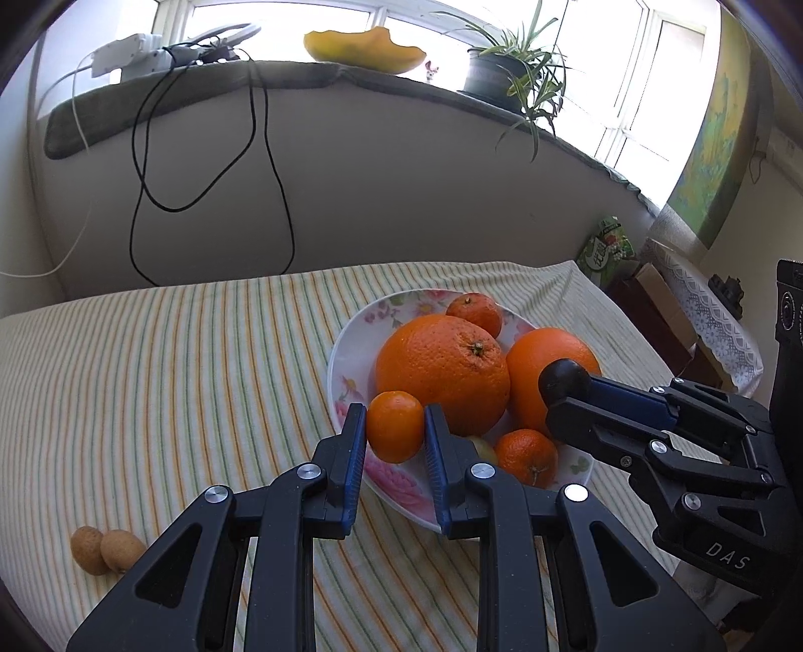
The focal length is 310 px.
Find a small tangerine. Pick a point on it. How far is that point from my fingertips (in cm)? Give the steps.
Where the fingertips would meet: pixel (394, 412), depth ≈ 13.1 cm
Small tangerine: pixel (394, 427), depth ≈ 10.7 cm
Forward = object depth - fingertip depth = 10.7 - 13.1 = -2.4 cm
Right of the fingertips ≈ 0.0 cm
Down from the fingertips ≈ -0.1 cm
Straight-line distance = sqrt(forward^2 + right^2 + down^2) = sqrt((-2.4)^2 + 0.0^2 + (-0.1)^2) = 2.4 cm
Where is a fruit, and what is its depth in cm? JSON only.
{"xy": [564, 383], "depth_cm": 11.3}
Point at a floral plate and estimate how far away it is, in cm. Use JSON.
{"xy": [347, 351], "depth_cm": 17.1}
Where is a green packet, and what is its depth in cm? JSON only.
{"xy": [605, 248], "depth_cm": 65.2}
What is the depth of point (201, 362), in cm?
17.2
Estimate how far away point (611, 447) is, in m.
0.084
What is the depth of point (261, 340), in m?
0.198
